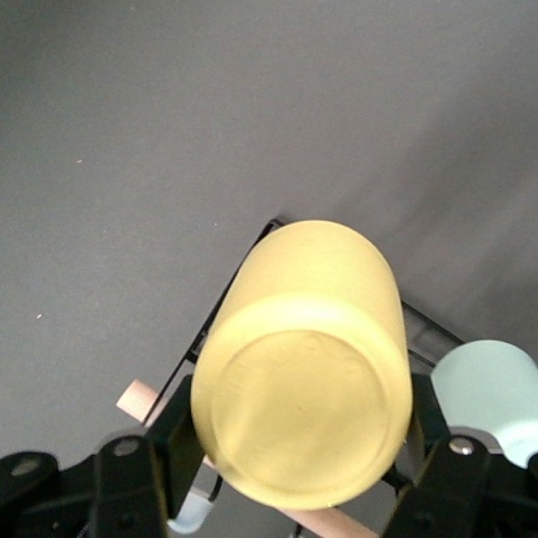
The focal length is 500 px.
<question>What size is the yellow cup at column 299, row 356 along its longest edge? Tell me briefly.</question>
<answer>Maybe 9.4 centimetres.</answer>
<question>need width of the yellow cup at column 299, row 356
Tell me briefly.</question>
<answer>Something like 5.6 centimetres.</answer>
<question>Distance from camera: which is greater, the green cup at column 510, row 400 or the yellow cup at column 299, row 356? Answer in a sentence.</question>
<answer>I'd go with the green cup.</answer>
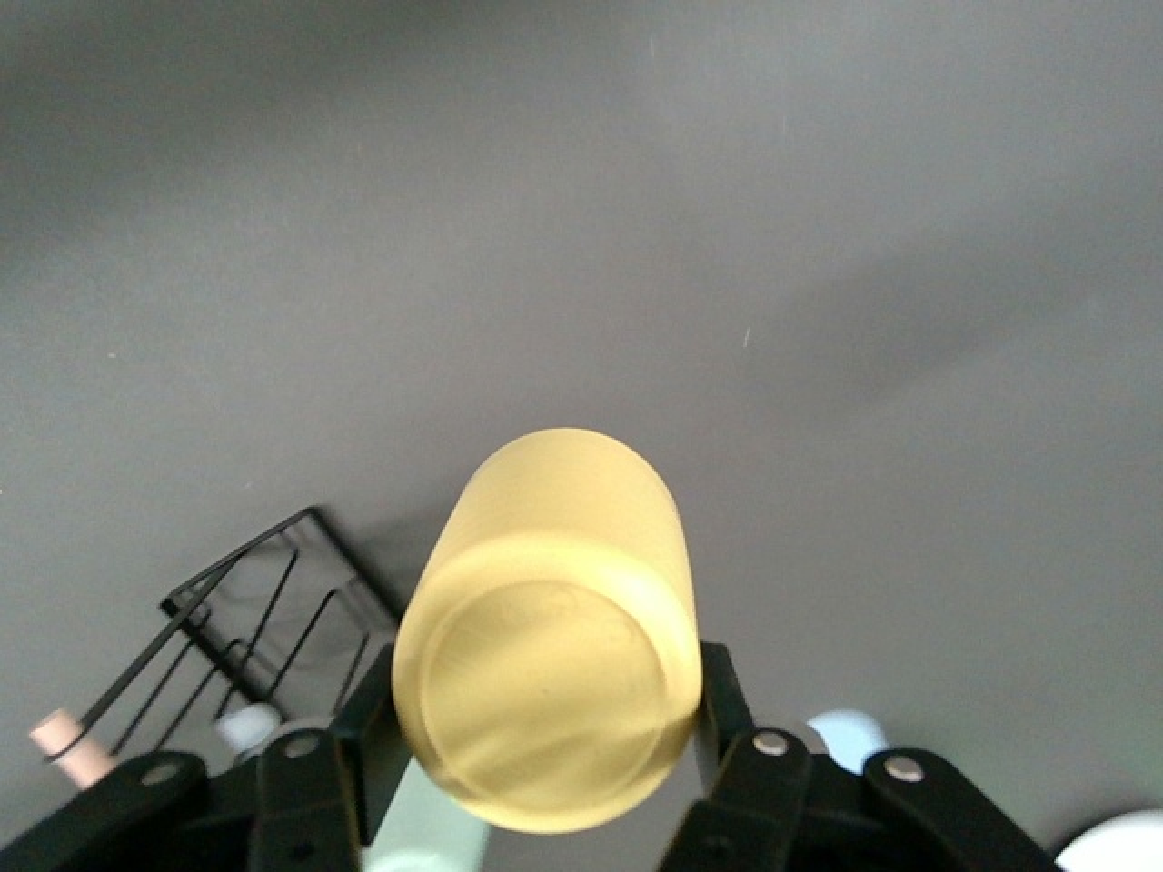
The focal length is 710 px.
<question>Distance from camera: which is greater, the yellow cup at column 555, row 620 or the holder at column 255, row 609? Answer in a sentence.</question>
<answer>I'd go with the holder.</answer>
